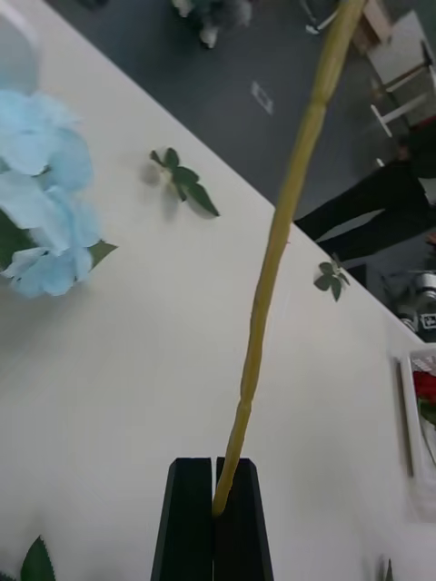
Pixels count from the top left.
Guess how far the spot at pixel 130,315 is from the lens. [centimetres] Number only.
41.3
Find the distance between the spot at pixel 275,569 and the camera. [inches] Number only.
18.6
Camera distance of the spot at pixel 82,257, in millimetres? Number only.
302
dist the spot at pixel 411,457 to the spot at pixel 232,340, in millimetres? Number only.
691
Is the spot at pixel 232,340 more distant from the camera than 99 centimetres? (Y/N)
N
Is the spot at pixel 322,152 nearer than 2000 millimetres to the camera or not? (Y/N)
N
